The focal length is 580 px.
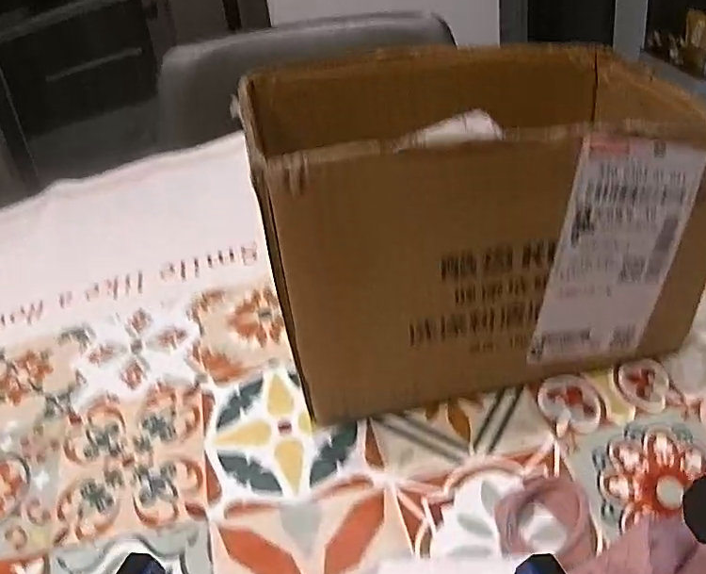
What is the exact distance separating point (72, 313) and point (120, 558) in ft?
0.75

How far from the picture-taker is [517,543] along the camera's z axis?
230 millimetres

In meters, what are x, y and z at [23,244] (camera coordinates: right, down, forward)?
(-0.332, -0.058, 0.523)

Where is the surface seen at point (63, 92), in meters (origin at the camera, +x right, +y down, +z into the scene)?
(-1.632, -1.205, 2.945)

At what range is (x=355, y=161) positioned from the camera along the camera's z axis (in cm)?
20.9

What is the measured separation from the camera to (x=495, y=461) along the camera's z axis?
27.2cm

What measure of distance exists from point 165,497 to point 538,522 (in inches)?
7.36

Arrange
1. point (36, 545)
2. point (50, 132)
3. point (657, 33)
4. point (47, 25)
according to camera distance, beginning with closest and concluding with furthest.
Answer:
point (36, 545)
point (657, 33)
point (47, 25)
point (50, 132)

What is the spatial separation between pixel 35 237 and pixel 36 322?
16.4 cm

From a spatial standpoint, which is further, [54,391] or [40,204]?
[40,204]

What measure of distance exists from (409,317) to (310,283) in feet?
0.16

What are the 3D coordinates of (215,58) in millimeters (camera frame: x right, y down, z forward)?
(-160, -280, 648)

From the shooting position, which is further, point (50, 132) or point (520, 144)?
point (50, 132)

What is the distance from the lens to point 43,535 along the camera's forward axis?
0.26 m

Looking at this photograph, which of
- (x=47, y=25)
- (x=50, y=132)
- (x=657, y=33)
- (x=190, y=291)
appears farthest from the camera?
(x=50, y=132)

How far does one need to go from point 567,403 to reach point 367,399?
0.11 metres

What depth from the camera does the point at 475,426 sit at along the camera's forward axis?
0.29 metres

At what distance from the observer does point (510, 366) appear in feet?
0.95

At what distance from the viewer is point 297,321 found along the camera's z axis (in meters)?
0.25

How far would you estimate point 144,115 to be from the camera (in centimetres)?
300.8

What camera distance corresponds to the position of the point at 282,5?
1.29 m

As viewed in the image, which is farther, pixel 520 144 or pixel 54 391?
pixel 54 391

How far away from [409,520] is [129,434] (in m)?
0.17
